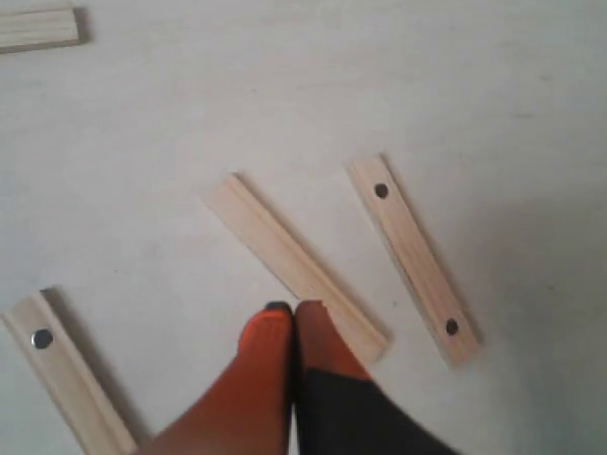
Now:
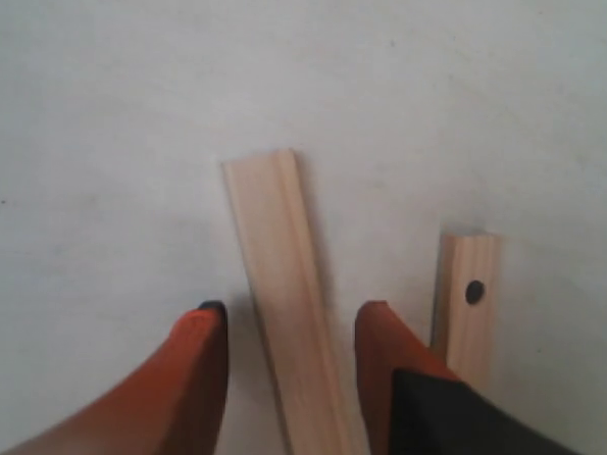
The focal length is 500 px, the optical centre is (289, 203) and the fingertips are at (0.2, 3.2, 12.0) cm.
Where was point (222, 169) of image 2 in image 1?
[205, 203]
